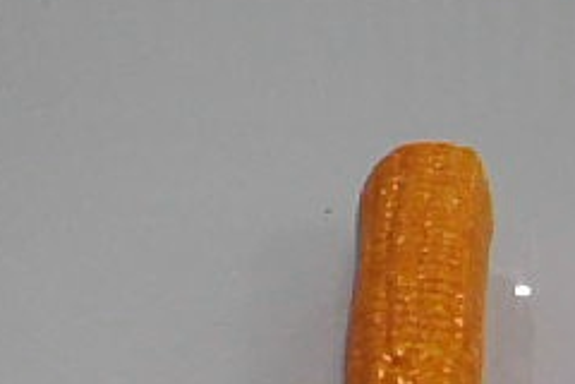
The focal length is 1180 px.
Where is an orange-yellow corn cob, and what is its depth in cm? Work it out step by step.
Pixel: (418, 306)
Edges: (350, 304), (487, 312)
Size in the image = sqrt((487 - 350)**2 + (312 - 304)**2) = 137 px
Real size ~ 3.9 cm
Depth = focal length * real size / size in the image = 1180 * 3.9 / 137 = 33.6 cm
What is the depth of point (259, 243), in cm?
42.8
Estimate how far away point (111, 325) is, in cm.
39.4
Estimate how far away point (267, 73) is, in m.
0.54
